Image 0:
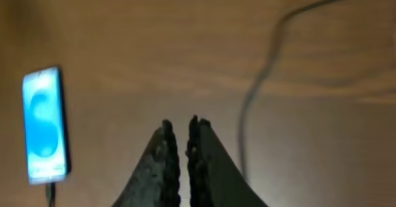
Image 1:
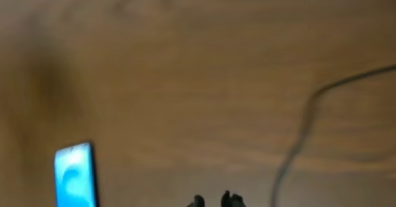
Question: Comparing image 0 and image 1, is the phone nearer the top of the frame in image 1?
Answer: no

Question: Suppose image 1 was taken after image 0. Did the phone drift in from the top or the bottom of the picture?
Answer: the top

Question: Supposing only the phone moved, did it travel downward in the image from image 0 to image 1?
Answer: yes

